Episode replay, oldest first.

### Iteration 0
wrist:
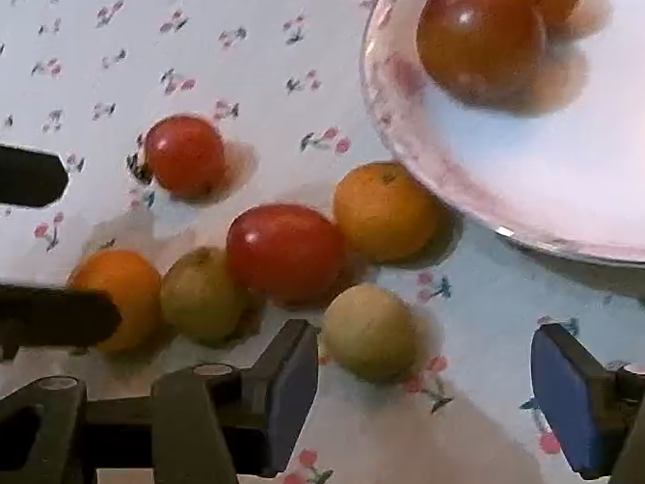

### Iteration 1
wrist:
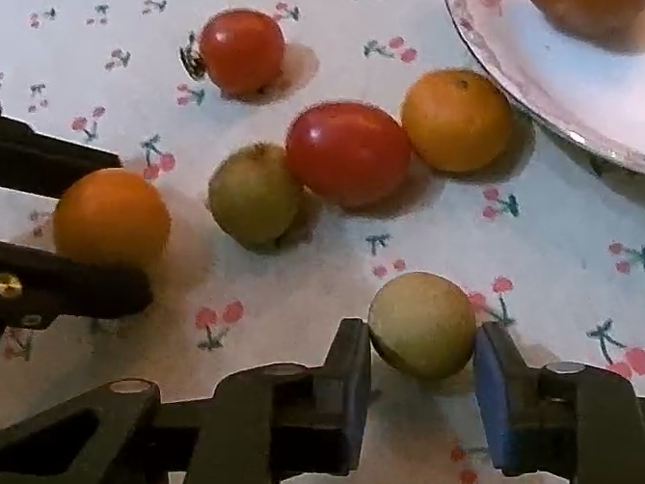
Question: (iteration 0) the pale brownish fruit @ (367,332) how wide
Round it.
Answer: Around 3 cm

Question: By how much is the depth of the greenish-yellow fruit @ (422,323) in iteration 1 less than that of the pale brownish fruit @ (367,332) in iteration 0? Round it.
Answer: 4 cm

